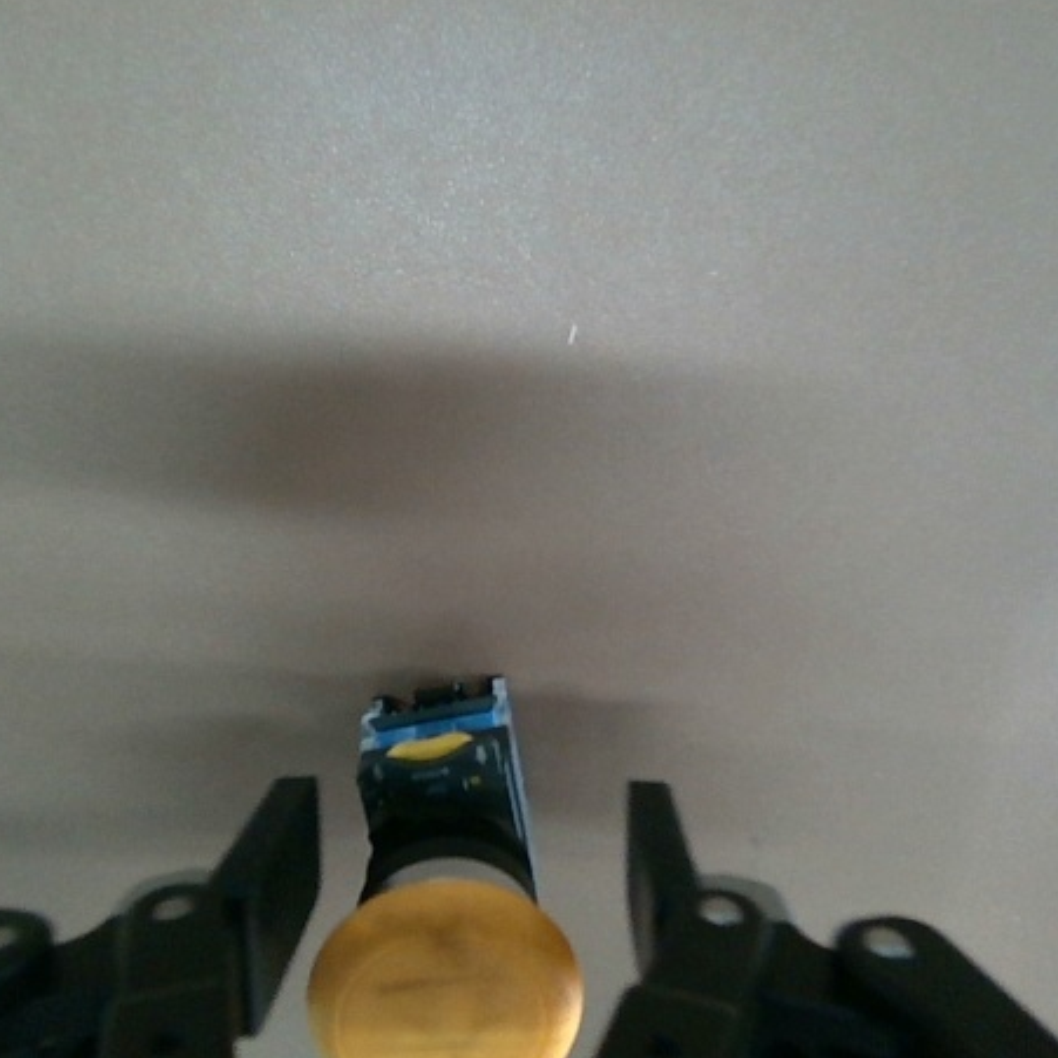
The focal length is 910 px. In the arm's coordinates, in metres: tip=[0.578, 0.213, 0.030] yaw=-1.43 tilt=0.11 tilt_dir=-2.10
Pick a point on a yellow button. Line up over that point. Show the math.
Yellow button: at (449, 970)
Spot straight below the gripper: (478, 831)
Offset right in the picture ~ -0.005 m
Offset up in the picture ~ 0.006 m, ignoring height (the point only appears below the landing spot because of the viewpoint)
Picture right, in the arm's axes = (cos(yaw), sin(yaw)) = (cos(-1.43), sin(-1.43)) = (0.140, -0.990)
Picture up, in the arm's axes = (-sin(yaw), cos(yaw)) = (0.990, 0.140)
Move = offset right * picture right + offset up * picture up = -0.005 * (0.140, -0.990) + 0.006 * (0.990, 0.140) = (0.005, 0.006) m
Target = tip + move = (0.578, 0.213) + (0.005, 0.006) = (0.583, 0.219) m
Length of the move = sqrt(0.005**2 + 0.006**2) = 0.008 m
Lined up already (within 0.02 m)? 0.008 < 0.02, so yes
